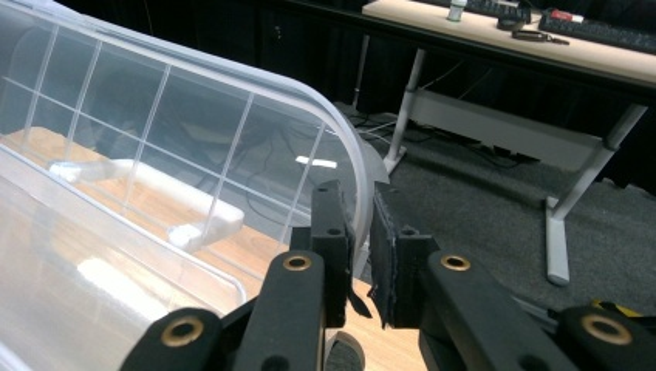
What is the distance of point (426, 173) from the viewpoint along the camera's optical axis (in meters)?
1.639

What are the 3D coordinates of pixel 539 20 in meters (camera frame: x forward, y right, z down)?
(1.036, 0.658, -0.512)

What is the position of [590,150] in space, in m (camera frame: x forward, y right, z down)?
(1.264, 0.996, -0.132)

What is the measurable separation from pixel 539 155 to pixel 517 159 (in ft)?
1.434

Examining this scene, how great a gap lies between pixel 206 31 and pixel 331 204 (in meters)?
1.952

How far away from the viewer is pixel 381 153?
171.3 cm

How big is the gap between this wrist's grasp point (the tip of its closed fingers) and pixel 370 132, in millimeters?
1789

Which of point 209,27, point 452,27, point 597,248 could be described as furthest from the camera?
point 209,27

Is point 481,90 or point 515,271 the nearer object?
point 515,271

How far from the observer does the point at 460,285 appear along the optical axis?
0.064 m

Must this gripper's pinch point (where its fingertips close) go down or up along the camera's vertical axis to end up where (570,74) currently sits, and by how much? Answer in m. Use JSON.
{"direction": "up", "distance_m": 0.246}

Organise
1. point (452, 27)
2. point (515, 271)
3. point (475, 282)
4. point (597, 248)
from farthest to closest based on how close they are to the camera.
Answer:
point (597, 248), point (515, 271), point (452, 27), point (475, 282)

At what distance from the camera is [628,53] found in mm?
877

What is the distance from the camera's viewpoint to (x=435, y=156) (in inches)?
69.28

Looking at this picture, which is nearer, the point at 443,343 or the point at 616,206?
the point at 443,343

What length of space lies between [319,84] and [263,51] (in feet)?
1.447

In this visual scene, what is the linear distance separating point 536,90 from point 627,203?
2.374ft

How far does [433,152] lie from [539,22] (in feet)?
2.789

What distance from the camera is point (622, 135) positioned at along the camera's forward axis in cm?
115.4

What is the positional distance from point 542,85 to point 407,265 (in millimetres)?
1807

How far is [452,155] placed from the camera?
1785 mm

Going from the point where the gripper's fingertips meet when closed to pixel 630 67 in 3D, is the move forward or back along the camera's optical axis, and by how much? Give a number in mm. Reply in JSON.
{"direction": "forward", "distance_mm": 674}

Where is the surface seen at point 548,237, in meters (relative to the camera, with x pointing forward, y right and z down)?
(1.344, 0.890, 0.209)

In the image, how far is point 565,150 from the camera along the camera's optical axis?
131.4 cm

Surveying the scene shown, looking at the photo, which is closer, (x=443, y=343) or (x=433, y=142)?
(x=443, y=343)

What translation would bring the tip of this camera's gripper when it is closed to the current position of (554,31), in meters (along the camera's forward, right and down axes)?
(0.848, 0.646, -0.450)

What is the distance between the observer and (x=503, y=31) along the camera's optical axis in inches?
36.47
